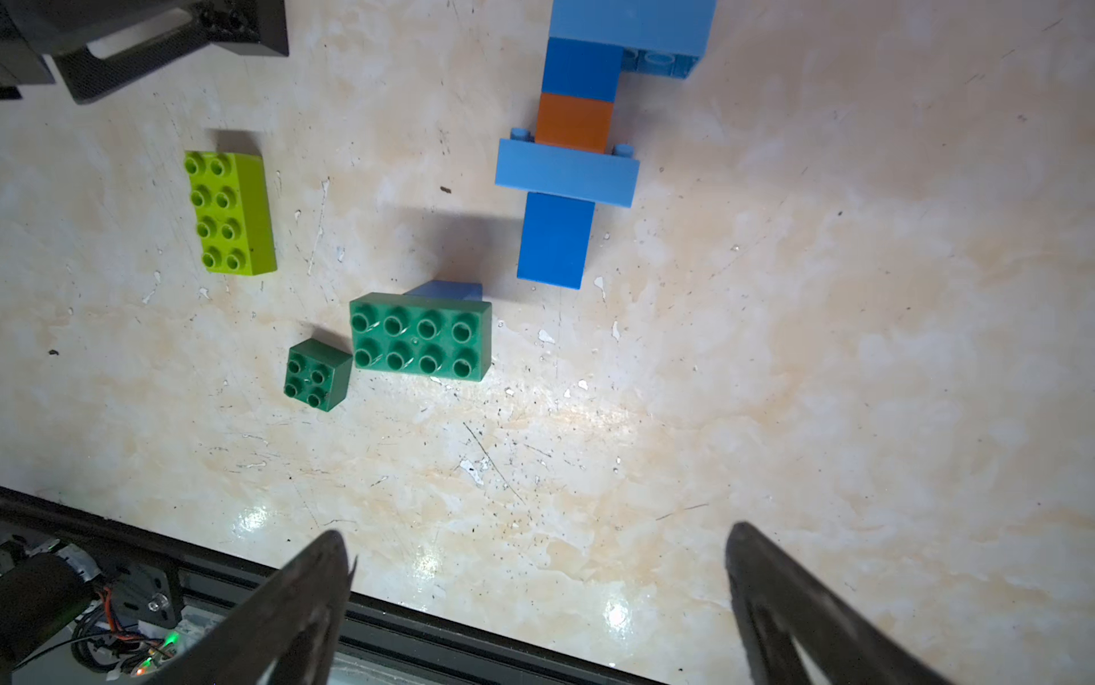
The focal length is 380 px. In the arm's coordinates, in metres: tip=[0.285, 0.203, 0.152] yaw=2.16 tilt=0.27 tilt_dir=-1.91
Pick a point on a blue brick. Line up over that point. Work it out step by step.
Blue brick: at (556, 217)
Spot straight below the gripper: (576, 360)
Error right in the picture ≈ -0.010 m
Error up in the picture ≈ 0.075 m
Picture right, in the arm's axes = (cos(yaw), sin(yaw)) = (cos(2.16), sin(2.16)) = (-0.556, 0.831)
Picture up, in the arm's axes = (-sin(yaw), cos(yaw)) = (-0.831, -0.556)
Move = error right × picture right + error up × picture up = -0.010 × (-0.556, 0.831) + 0.075 × (-0.831, -0.556) = (-0.057, -0.050) m
Target = tip + move = (0.285, 0.203) + (-0.057, -0.050) = (0.228, 0.153) m
Length of the move = √((-0.057)² + (-0.050)²) = 0.076 m
Lined up to begin with (within 0.02 m)? 0.076 ≥ 0.02, so no
